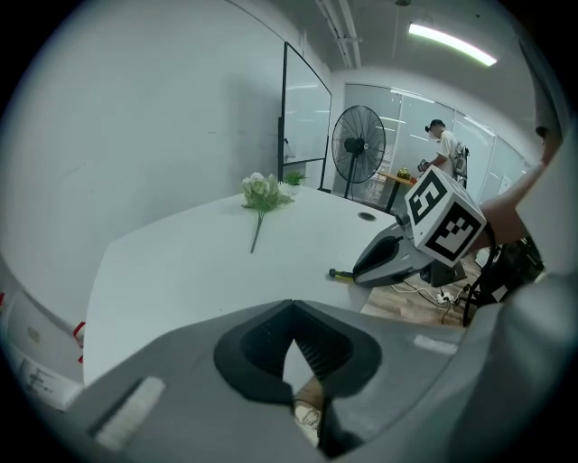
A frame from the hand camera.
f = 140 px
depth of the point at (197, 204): 29.2 in.
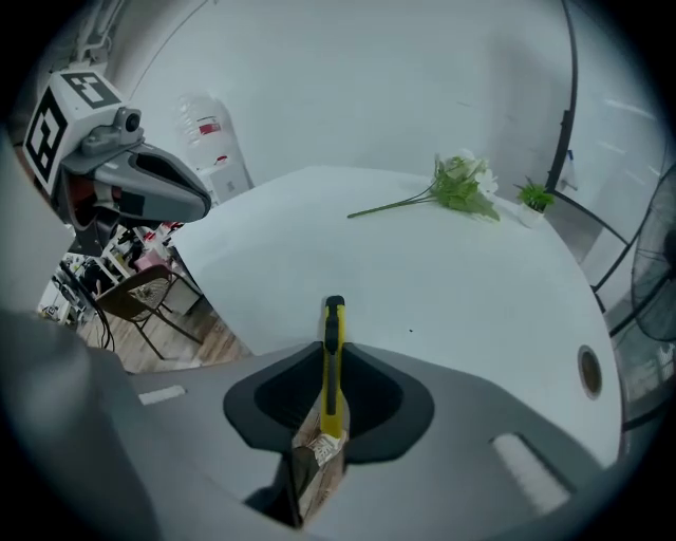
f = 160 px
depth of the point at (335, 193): 13.3 in.
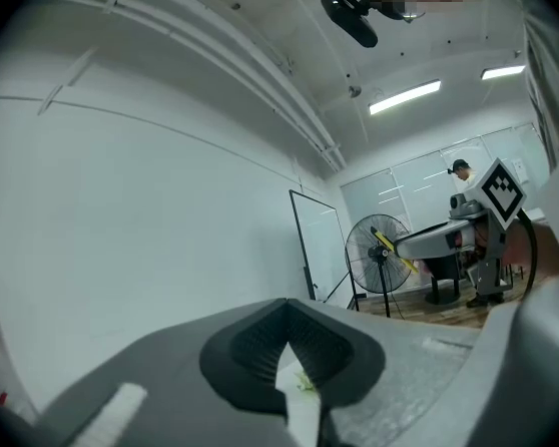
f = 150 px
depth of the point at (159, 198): 25.3 in.
